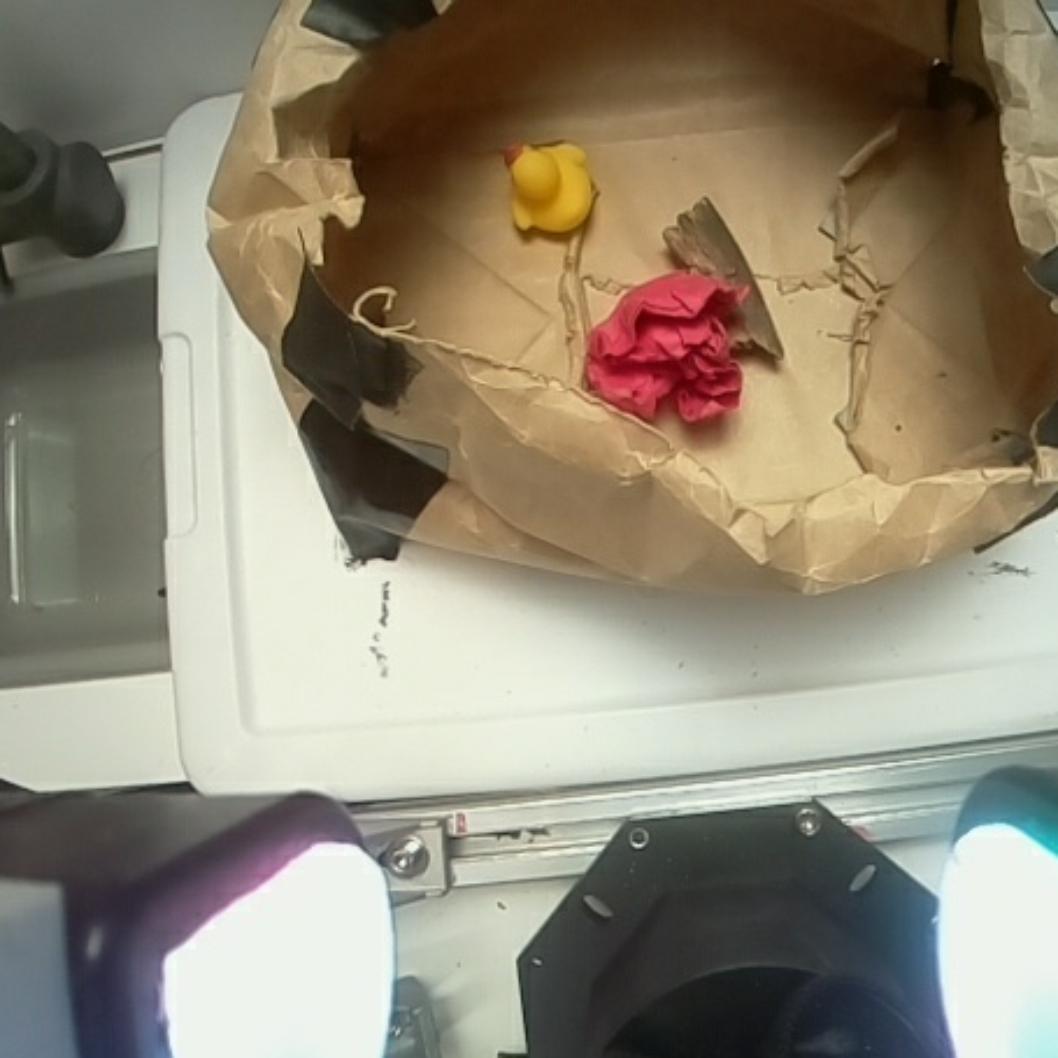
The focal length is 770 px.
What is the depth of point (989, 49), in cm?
19.1
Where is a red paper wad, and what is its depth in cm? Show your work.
Location: (668, 347)
Edges: (590, 337), (736, 353)
Size in the image = √((736 - 590)² + (353 - 337)²) = 147 px
Physical size ≈ 5.1 cm
Depth = focal length · physical size / size in the image = 770 · 5.1 / 147 = 26.7 cm
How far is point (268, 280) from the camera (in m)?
0.200
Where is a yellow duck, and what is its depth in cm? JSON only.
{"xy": [547, 189], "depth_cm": 28.5}
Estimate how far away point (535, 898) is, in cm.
28.4
